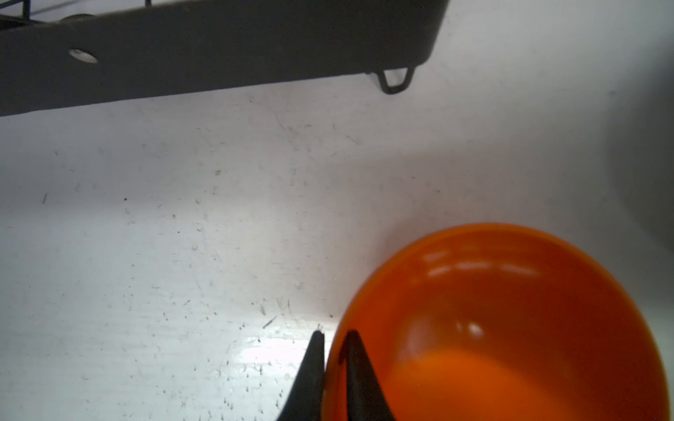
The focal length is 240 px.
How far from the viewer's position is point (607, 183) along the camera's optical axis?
0.413ft

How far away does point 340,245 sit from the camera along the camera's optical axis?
0.143 m

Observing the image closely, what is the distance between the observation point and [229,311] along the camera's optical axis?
0.151 metres

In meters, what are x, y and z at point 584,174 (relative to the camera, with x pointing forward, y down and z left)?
(0.128, -0.017, -0.134)

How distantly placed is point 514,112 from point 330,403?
0.530 feet

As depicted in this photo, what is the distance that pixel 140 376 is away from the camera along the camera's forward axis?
15.7cm

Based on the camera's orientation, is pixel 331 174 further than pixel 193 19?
Yes

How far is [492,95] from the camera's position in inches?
5.35

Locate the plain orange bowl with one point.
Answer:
(510, 328)

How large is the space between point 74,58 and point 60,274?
5.90 inches

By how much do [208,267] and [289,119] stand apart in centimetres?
10.4

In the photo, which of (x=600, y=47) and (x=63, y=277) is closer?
(x=600, y=47)

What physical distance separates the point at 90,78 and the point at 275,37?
3.94 inches

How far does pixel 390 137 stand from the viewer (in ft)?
0.467

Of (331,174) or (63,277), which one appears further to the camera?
(63,277)

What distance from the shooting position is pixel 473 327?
109mm

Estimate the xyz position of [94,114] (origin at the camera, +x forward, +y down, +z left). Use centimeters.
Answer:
(17.2, -6.3, 17.6)

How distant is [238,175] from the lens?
6.08 inches
